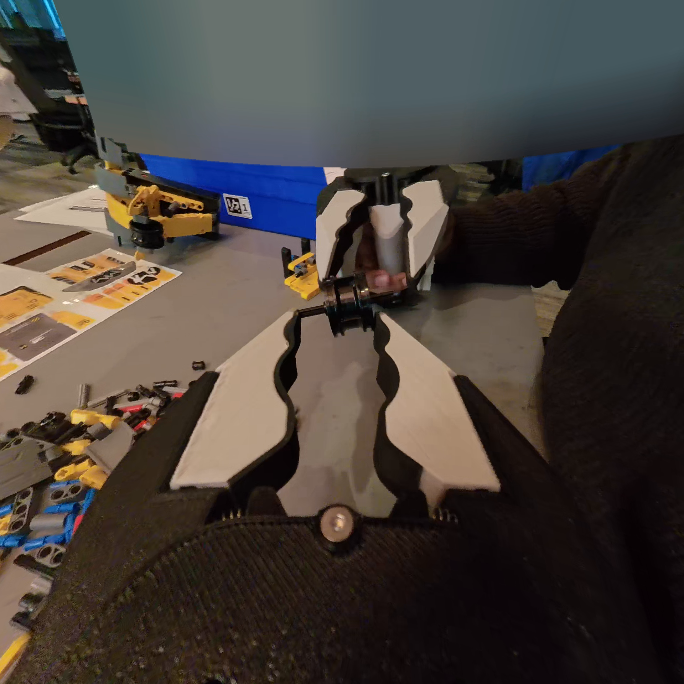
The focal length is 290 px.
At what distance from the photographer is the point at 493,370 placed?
24.5cm

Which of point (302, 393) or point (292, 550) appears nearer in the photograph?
point (292, 550)

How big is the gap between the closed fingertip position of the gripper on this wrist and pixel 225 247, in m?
0.30

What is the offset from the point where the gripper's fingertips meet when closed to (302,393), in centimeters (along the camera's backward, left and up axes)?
(-6.9, 3.0, -5.4)

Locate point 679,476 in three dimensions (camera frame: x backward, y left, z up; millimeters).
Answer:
(-132, -155, -62)

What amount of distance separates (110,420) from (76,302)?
0.587 ft

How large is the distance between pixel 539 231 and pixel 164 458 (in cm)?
37.4

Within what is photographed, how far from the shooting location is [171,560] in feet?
0.15

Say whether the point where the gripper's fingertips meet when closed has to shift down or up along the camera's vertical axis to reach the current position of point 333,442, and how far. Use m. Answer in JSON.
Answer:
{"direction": "down", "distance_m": 0.082}

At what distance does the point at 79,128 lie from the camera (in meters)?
2.83

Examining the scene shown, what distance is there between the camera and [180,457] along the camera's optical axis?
67 millimetres

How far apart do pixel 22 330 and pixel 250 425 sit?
1.051ft

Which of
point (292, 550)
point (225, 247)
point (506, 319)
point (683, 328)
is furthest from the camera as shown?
point (225, 247)

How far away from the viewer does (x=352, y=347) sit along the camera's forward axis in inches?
10.22

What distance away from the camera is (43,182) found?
2737 millimetres

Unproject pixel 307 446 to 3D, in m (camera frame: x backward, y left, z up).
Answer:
(-0.192, 0.023, -0.070)

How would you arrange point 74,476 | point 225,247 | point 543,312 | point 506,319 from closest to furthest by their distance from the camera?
1. point 74,476
2. point 506,319
3. point 225,247
4. point 543,312

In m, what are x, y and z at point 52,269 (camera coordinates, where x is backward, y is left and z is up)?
(-0.330, 0.333, 0.083)

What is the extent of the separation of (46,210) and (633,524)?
0.74 m

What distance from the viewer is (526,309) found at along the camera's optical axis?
308mm

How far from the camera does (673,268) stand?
5.90 inches

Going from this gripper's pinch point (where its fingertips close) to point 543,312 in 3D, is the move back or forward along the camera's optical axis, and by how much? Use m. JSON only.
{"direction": "forward", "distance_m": 0.438}

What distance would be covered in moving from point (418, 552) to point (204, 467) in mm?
48

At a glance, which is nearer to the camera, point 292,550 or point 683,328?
point 292,550

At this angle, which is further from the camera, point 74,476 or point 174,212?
point 174,212

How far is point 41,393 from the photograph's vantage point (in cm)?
21.4

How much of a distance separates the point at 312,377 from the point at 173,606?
0.19 m
